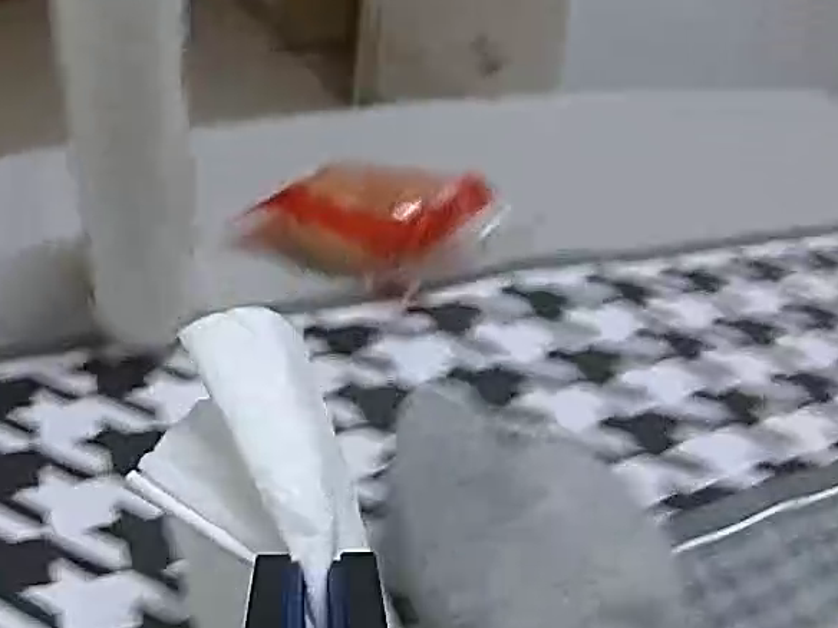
In a mirror-image copy of this photo, is the white tissue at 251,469 to the left or right of the grey sock at 531,567? Answer: right
If the camera pans steadily, which direction, right or left, keeps the white tissue in view the longest? Answer: left
Were the two exactly the same model, which would appear bigger in this gripper's view, the grey sock at 531,567 or the red snack packet at 356,217? Answer: the grey sock
If a vertical line swept across the image from right to left, which would it hit last: the grey sock at 531,567 or the red snack packet at 356,217? Answer: the red snack packet
Suppose someone stood far beyond both objects, looking straight back toward the camera. Which would be farther from them, the grey sock at 531,567 or the red snack packet at 356,217? Answer: the grey sock
